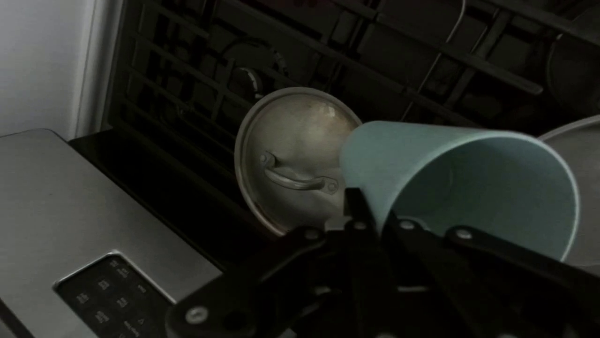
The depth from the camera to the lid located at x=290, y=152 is 42.2 cm.
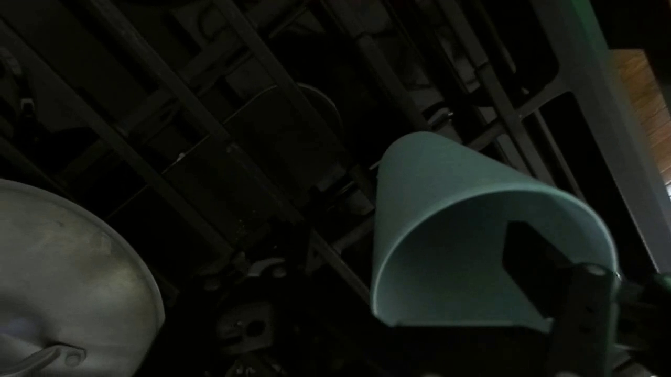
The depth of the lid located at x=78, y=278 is 25.6 cm.
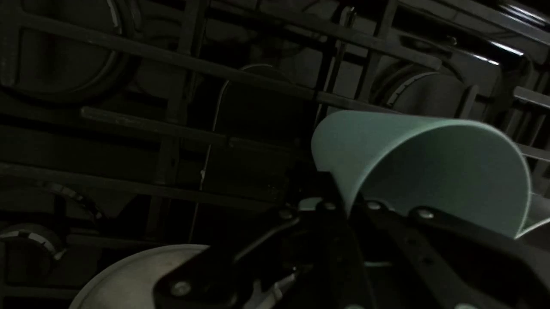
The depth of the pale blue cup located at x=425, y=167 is 21.1 cm.
